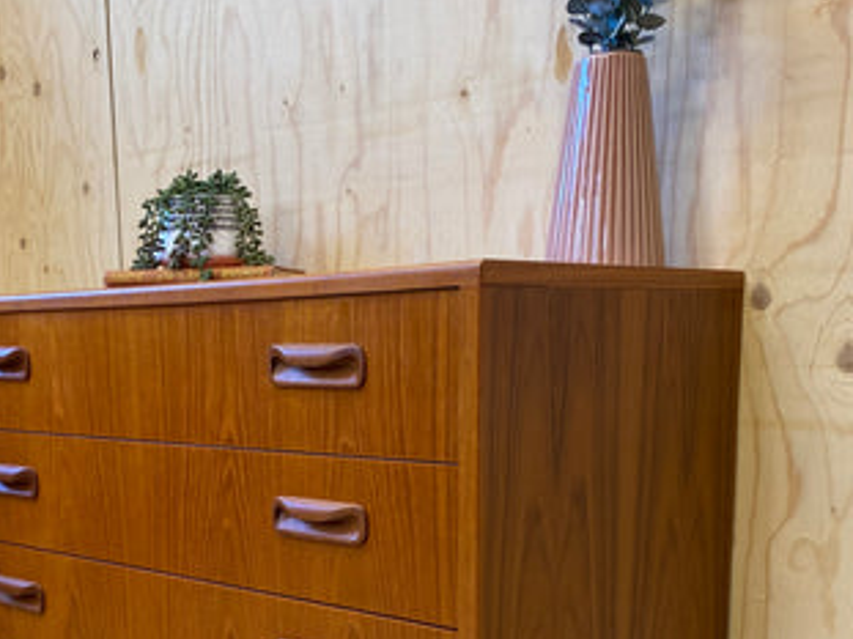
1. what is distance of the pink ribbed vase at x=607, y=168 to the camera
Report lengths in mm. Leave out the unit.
1741
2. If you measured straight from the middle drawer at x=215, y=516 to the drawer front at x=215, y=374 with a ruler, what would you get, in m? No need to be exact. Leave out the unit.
0.15
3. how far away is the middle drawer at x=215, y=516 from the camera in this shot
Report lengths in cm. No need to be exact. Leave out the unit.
175
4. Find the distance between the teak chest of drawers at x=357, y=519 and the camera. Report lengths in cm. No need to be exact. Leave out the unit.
160
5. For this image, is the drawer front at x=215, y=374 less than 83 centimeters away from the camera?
No
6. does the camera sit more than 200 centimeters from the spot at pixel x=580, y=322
No
